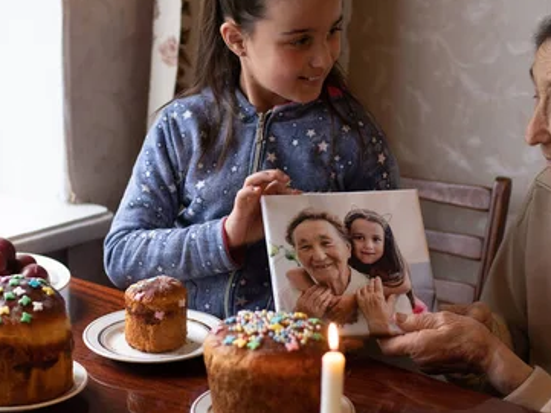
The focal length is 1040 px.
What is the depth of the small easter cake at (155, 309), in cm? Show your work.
Edges: (157, 276), (157, 354)
Actual span ≈ 12.1 cm
Apparent span = 354 − 276 = 78 px
Depth = focal length × actual span / apparent span = 1040 × 12.1 / 78 = 161.3 cm
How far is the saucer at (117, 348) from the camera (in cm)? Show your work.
Edges: (82, 337), (207, 337)
Actual span ≈ 20.1 cm
Apparent span = 207 − 82 = 125 px
Depth = focal length × actual span / apparent span = 1040 × 20.1 / 125 = 167.2 cm
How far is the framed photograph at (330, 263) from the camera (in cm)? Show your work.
Edges: (268, 261), (430, 261)
Actual span ≈ 26.5 cm
Apparent span = 430 − 268 = 162 px
Depth = focal length × actual span / apparent span = 1040 × 26.5 / 162 = 170.1 cm
